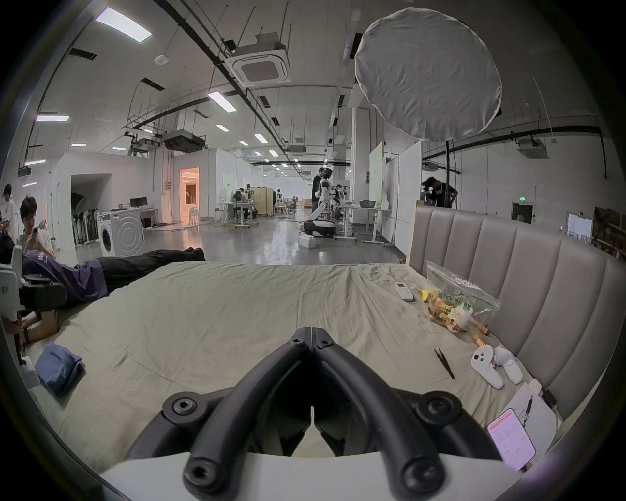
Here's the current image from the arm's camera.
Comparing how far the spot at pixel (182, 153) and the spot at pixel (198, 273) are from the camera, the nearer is the spot at pixel (198, 273).
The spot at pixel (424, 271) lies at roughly 82.0 cm from the camera.
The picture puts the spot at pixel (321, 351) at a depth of 8.3 cm.
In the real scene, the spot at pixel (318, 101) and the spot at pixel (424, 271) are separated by 717.9 cm, point to point.
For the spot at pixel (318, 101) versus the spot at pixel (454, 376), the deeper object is the spot at pixel (318, 101).
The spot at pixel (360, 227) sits 545.3 cm from the camera.
